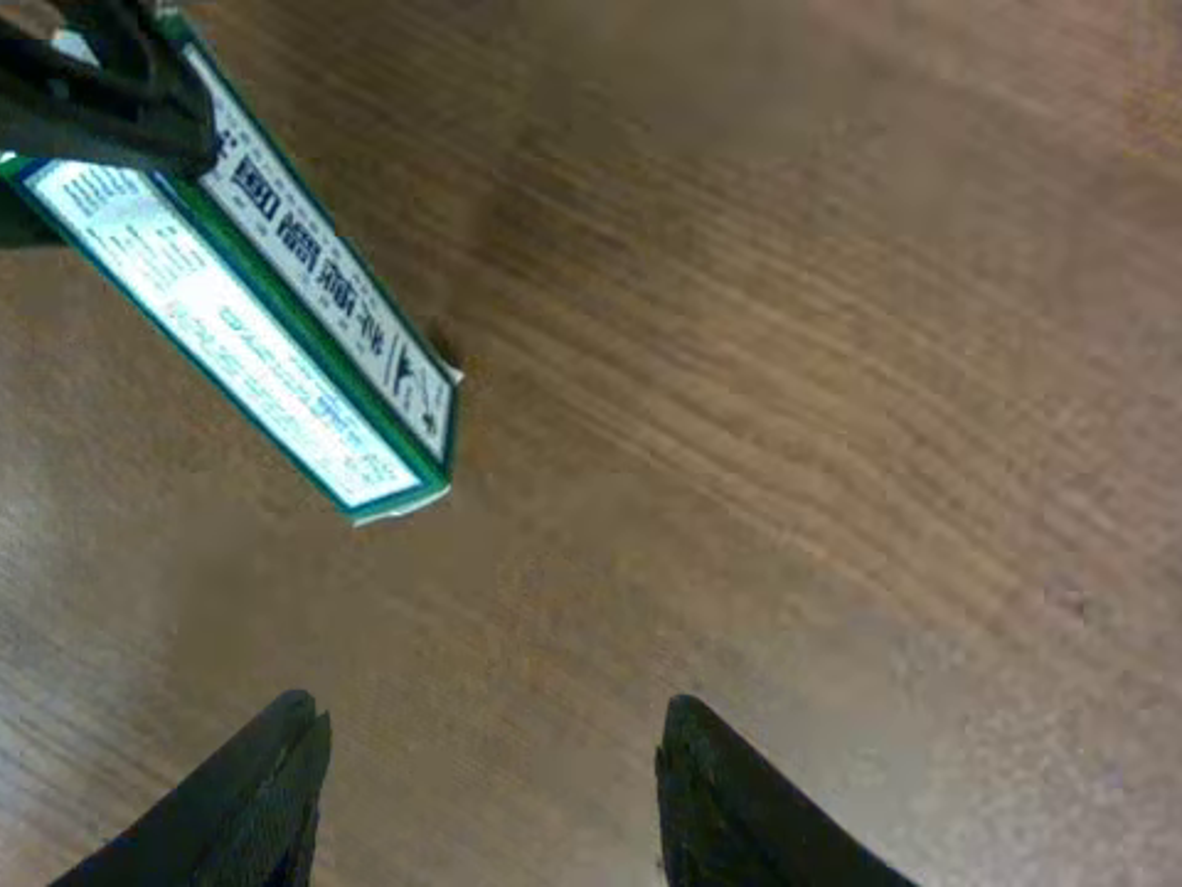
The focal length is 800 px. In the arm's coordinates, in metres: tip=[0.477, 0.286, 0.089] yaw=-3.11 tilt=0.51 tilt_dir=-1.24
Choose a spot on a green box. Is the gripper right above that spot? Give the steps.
Green box: at (222, 250)
Where the gripper would land: (552, 613)
Gap right in the picture ≈ -0.045 m
Gap up in the picture ≈ 0.066 m
Picture right, in the arm's axes = (cos(yaw), sin(yaw)) = (cos(-3.11), sin(-3.11)) = (-1.000, -0.032)
Picture up, in the arm's axes = (-sin(yaw), cos(yaw)) = (0.032, -1.000)
Move = gap right × picture right + gap up × picture up = -0.045 × (-1.000, -0.032) + 0.066 × (0.032, -1.000) = (0.047, -0.065) m
Target = tip + move = (0.477, 0.286) + (0.047, -0.065) = (0.524, 0.221) m
Distance to move = √(0.047² + (-0.065)²) = 0.080 m
Lined up (within 0.02 m)? 0.080 ≥ 0.02, so no
